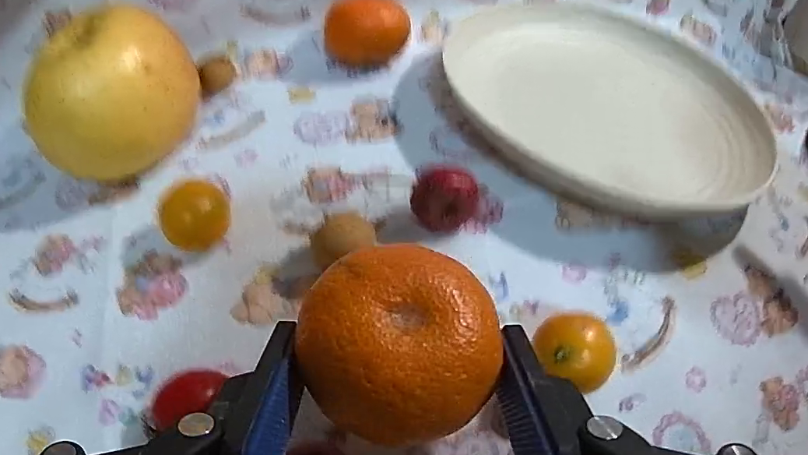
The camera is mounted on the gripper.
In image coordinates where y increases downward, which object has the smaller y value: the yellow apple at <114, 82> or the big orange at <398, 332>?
the yellow apple
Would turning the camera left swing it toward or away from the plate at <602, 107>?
away from
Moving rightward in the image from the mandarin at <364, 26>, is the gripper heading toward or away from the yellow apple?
away from
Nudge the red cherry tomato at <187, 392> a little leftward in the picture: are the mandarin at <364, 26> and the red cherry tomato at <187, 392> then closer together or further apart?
further apart
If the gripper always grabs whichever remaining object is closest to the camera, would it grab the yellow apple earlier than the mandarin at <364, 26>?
yes
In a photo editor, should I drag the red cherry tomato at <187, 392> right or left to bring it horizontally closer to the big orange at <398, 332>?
right
